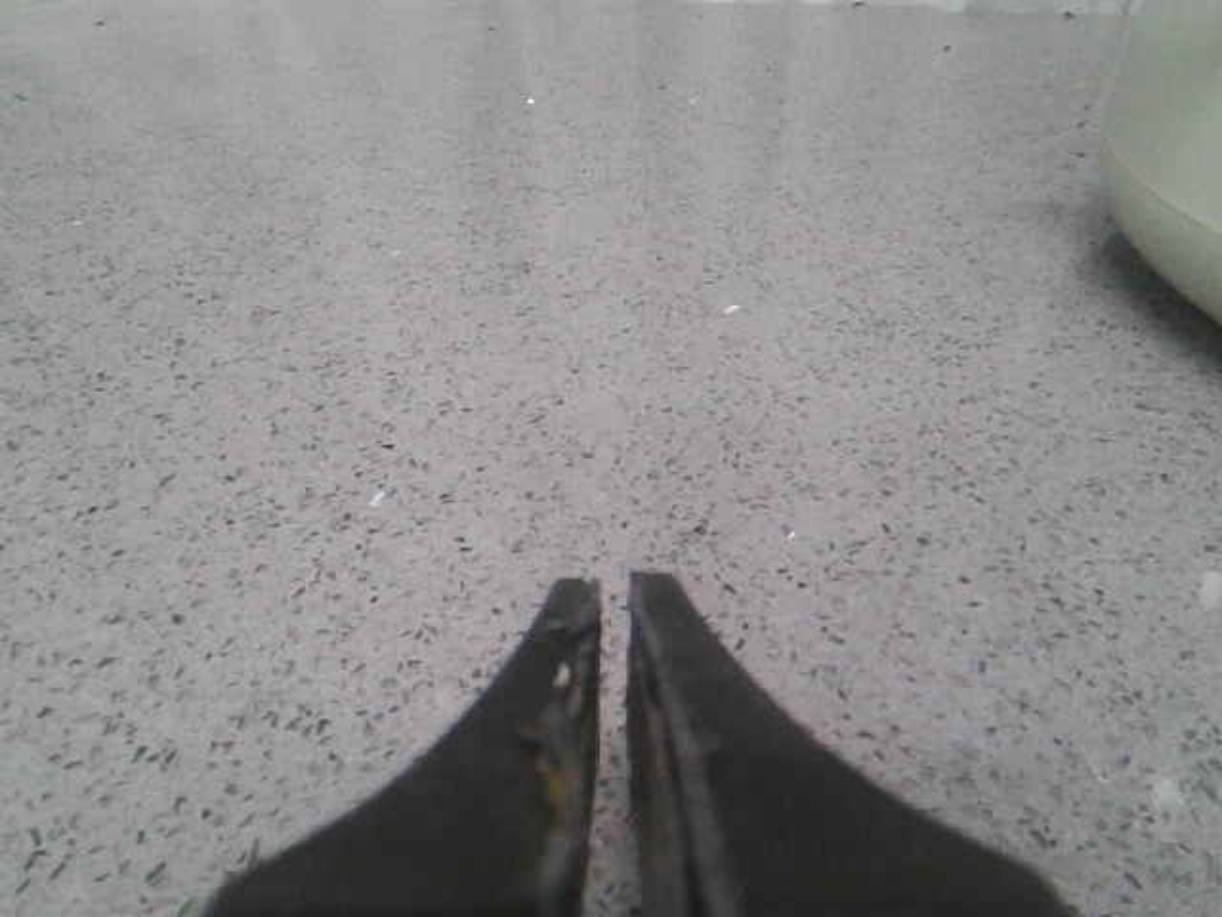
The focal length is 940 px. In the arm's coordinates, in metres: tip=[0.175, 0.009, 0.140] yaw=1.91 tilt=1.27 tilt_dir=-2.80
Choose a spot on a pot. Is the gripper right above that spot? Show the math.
Pot: at (1169, 155)
Where the gripper would land: (603, 849)
Error right in the picture ~ 0.142 m
Error up in the picture ~ 0.159 m
Picture right, in the arm's axes = (cos(yaw), sin(yaw)) = (cos(1.91), sin(1.91)) = (-0.333, 0.943)
Picture up, in the arm's axes = (-sin(yaw), cos(yaw)) = (-0.943, -0.333)
Move = error right * picture right + error up * picture up = 0.142 * (-0.333, 0.943) + 0.159 * (-0.943, -0.333) = (-0.197, 0.081) m
Goal = tip + move = (0.175, 0.009) + (-0.197, 0.081) = (-0.022, 0.090) m
Distance to move = sqrt((-0.197)**2 + 0.081**2) = 0.213 m
Lined up (within 0.02 m)? 0.213 >= 0.02, so no
